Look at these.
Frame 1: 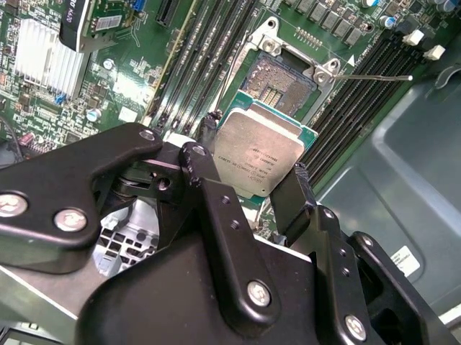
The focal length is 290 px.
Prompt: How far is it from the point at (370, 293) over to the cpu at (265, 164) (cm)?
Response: 7.2 centimetres

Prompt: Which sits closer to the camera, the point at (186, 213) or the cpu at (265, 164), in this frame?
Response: the point at (186, 213)

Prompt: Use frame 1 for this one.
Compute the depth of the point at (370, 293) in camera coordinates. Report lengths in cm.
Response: 10.3 centimetres

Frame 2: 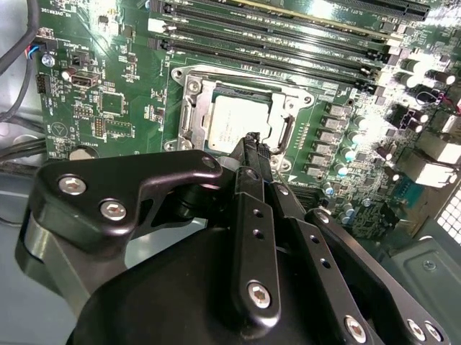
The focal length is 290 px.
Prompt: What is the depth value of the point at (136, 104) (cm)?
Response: 20.7 centimetres

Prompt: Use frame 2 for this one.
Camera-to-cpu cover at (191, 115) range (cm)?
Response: 20.6 centimetres

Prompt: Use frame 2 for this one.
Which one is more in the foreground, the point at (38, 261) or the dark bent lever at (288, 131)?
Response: the point at (38, 261)

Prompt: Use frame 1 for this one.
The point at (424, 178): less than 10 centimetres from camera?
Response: no

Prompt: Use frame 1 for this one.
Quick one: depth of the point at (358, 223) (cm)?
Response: 21.1 centimetres

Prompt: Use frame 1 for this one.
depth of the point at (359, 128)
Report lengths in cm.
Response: 23.4 centimetres

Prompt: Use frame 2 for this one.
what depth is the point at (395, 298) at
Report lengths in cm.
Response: 8.4 centimetres

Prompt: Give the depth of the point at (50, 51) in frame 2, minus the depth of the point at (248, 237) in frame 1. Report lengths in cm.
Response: 11.0 centimetres

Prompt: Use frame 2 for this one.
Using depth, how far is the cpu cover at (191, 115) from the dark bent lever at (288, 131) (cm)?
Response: 7.2 centimetres

